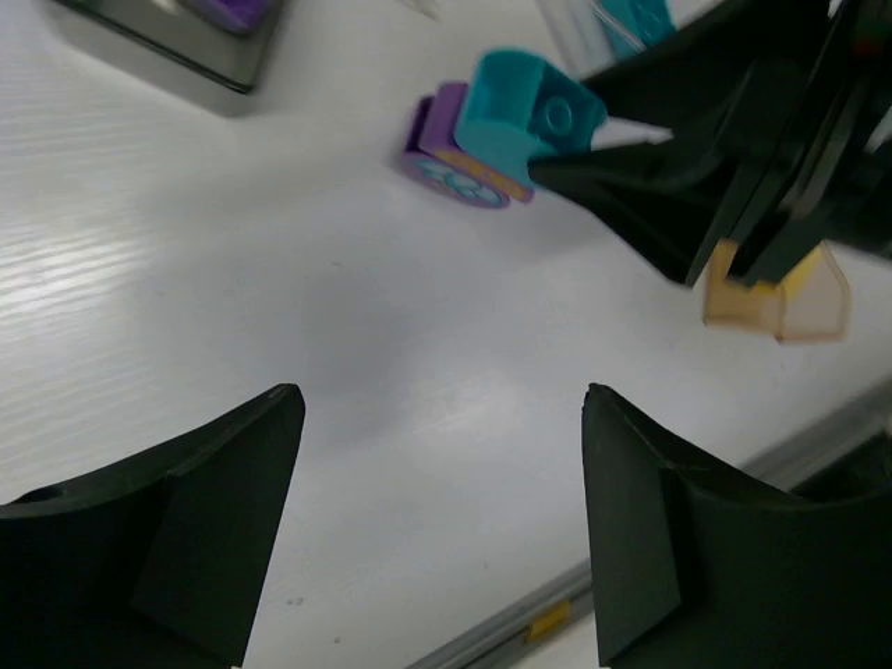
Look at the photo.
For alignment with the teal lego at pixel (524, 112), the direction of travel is right.
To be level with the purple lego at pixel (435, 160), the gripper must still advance 0.14 metres.
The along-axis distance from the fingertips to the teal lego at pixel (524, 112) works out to 0.11 metres.
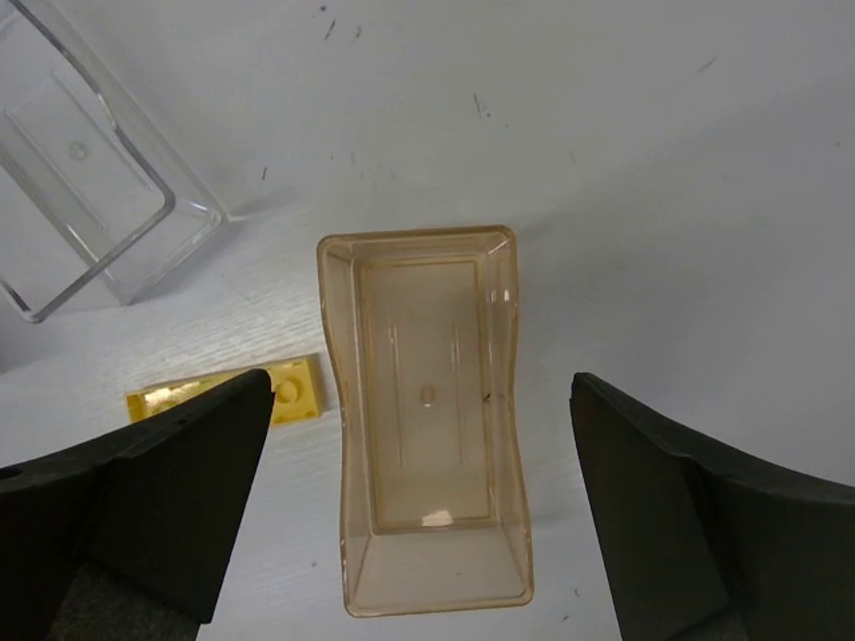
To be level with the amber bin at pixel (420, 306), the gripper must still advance 0.10 metres.
